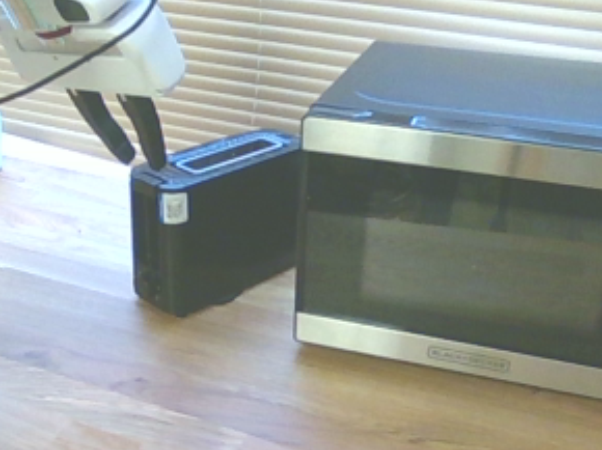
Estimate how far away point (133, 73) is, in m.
0.682
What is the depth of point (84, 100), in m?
0.773
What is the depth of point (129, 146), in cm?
82.6
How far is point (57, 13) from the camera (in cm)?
64.9
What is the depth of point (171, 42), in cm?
67.0
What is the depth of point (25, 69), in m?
0.776
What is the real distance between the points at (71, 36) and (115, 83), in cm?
5.3
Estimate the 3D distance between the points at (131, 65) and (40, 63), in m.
0.126
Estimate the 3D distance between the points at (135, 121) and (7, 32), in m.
0.142
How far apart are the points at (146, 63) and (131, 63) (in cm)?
2.2
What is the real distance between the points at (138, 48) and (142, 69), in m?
0.024
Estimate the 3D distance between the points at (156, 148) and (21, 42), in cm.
15.4
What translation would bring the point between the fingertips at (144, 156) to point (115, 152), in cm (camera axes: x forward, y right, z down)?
0.3, -2.9, -0.5
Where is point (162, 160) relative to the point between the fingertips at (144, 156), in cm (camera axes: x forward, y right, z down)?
-2.6, 2.2, 0.8
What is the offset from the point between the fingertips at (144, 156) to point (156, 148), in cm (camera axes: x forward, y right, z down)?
-4.1, 1.7, -0.1
